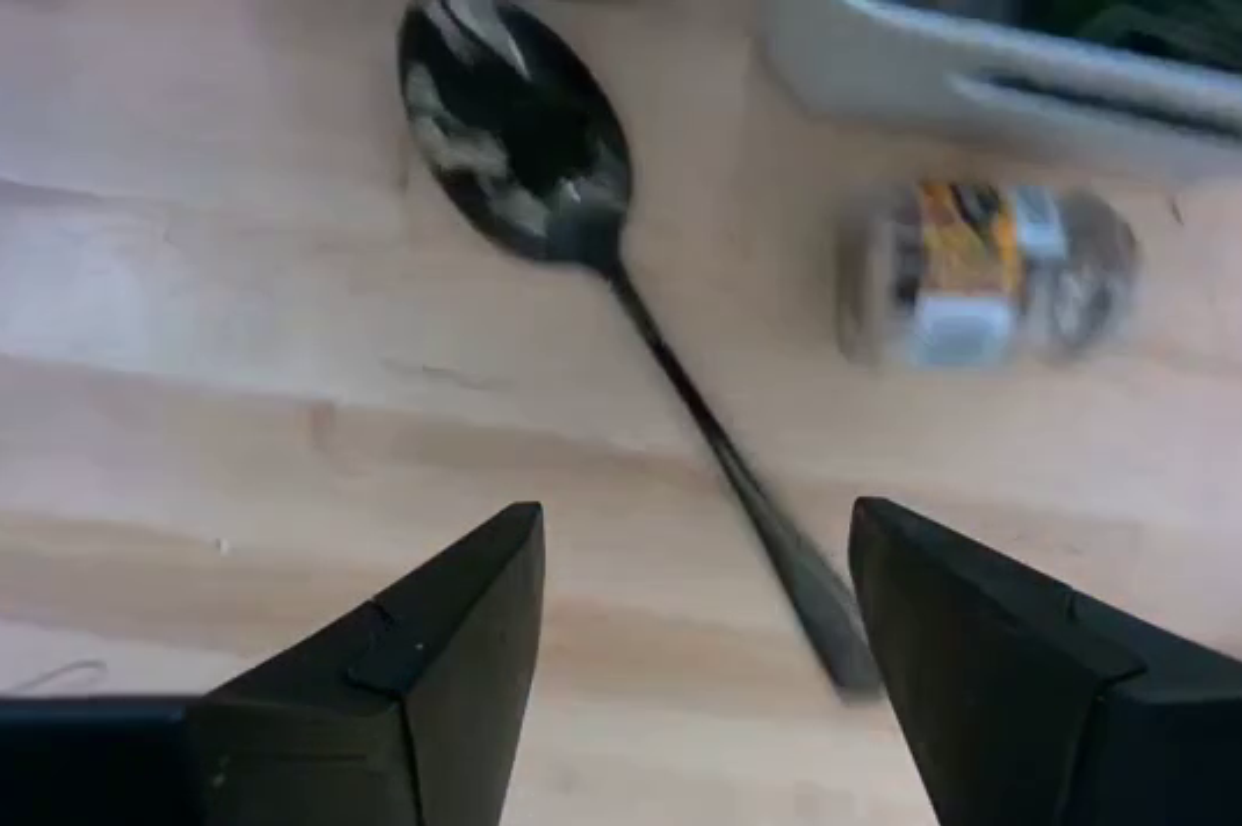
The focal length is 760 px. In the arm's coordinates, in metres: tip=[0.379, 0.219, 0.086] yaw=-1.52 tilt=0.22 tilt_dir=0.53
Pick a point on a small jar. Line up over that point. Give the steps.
Small jar: at (983, 267)
Spot straight below the gripper: (716, 426)
Error right in the image ≈ 0.053 m
Error up in the image ≈ 0.040 m
Image right, in the arm's axes = (cos(yaw), sin(yaw)) = (cos(-1.52), sin(-1.52)) = (0.051, -0.999)
Image up, in the arm's axes = (-sin(yaw), cos(yaw)) = (0.999, 0.051)
Move = error right × image right + error up × image up = 0.053 × (0.051, -0.999) + 0.040 × (0.999, 0.051) = (0.043, -0.051) m
Target = tip + move = (0.379, 0.219) + (0.043, -0.051) = (0.422, 0.168) m
Distance to move = √(0.043² + (-0.051)²) = 0.067 m
Lined up before moving (within 0.02 m)? 0.067 ≥ 0.02, so no
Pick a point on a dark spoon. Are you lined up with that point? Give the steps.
Dark spoon: at (518, 140)
Spot straight below the gripper: (716, 426)
Error right in the image ≈ -0.045 m
Error up in the image ≈ 0.068 m
Image right, in the arm's axes = (cos(yaw), sin(yaw)) = (cos(-1.52), sin(-1.52)) = (0.051, -0.999)
Image up, in the arm's axes = (-sin(yaw), cos(yaw)) = (0.999, 0.051)
Move = error right × image right + error up × image up = -0.045 × (0.051, -0.999) + 0.068 × (0.999, 0.051) = (0.066, 0.048) m
Target = tip + move = (0.379, 0.219) + (0.066, 0.048) = (0.445, 0.267) m
Distance to move = √(0.066² + 0.048²) = 0.082 m
Lined up (within 0.02 m)? 0.082 ≥ 0.02, so no
